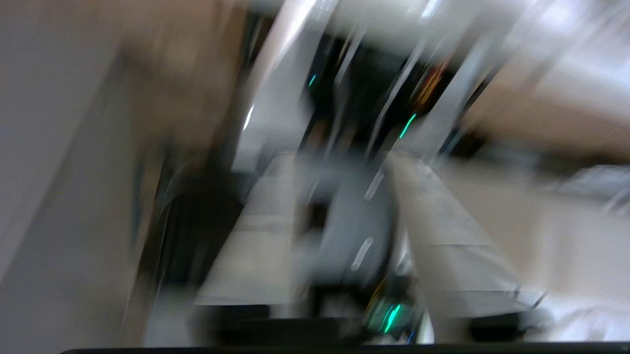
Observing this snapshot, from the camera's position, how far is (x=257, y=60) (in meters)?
0.633

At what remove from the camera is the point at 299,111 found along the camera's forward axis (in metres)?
0.723

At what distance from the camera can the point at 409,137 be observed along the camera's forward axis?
83.0 cm

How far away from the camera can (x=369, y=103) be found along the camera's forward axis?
2.497ft

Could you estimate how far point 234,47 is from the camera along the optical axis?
855 mm

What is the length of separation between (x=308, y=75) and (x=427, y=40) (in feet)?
0.887

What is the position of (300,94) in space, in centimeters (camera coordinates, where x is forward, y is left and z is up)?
(69.5, 3.2, 18.9)

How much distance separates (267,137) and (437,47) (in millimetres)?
431

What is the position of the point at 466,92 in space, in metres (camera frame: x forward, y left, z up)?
(0.761, -0.360, 0.212)

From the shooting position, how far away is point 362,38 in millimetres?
655

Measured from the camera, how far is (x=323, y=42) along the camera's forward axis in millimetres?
633

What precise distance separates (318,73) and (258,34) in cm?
14.4

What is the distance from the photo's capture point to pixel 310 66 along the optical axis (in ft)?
2.164

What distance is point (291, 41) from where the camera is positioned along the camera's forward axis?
1.960ft

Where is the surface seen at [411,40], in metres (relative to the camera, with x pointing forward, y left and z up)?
(0.681, -0.204, 0.302)

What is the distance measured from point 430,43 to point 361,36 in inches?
6.28

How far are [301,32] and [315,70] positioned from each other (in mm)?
93
